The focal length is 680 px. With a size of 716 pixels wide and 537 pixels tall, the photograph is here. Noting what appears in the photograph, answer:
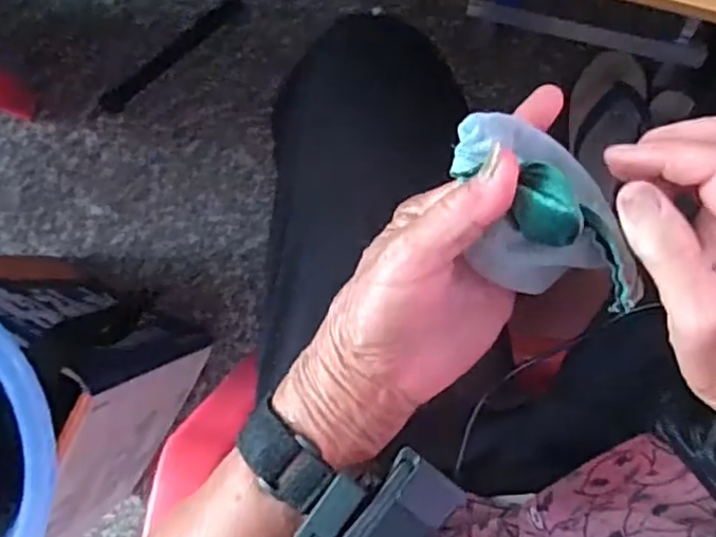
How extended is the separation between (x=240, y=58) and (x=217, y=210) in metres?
0.186

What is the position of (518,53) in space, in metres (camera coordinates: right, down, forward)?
(0.201, -0.267, 0.811)

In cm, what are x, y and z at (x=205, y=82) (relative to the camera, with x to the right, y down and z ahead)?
(-17.3, -22.4, 85.8)

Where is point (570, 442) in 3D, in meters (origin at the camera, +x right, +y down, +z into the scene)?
(0.135, 0.109, 0.417)

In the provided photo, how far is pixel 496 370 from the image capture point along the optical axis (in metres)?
0.460

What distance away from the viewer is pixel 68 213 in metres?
0.866

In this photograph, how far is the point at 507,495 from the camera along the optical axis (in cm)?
39.6

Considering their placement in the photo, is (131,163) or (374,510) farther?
(131,163)

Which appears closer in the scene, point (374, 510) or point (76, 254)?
point (374, 510)

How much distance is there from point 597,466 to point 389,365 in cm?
17.0

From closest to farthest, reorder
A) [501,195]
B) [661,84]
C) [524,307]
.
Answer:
[501,195], [524,307], [661,84]

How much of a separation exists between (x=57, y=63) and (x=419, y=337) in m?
0.722

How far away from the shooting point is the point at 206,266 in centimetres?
85.0

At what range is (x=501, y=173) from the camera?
26.4cm

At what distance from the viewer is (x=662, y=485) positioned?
1.298 ft

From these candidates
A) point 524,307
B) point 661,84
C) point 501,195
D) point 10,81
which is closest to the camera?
point 501,195

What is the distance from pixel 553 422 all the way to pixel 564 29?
54.3 cm

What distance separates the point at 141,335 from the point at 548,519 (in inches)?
16.88

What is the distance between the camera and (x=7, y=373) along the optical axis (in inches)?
17.96

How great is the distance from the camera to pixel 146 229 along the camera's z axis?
2.790 feet

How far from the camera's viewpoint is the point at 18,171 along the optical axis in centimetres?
86.4

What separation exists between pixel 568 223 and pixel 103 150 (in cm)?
71.6
